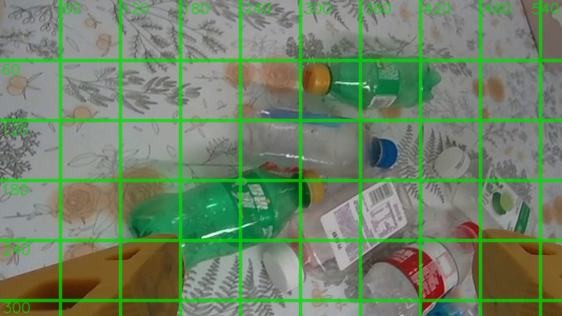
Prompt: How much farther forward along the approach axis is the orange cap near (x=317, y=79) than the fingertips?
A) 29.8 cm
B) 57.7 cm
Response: A)

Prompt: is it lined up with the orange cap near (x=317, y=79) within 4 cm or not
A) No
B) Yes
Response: A)

